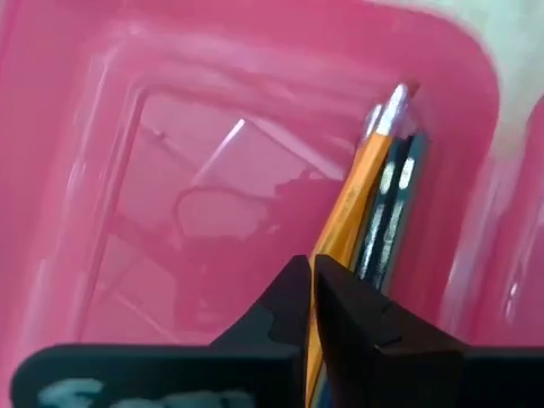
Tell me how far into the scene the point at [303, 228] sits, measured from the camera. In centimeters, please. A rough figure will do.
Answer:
~13 centimeters.
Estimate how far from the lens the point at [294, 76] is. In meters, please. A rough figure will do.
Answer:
~0.13 meters.
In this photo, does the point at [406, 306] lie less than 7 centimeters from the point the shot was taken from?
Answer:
No.
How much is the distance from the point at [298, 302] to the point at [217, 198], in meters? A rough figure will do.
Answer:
~0.07 meters.
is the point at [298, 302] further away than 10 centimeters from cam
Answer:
No.
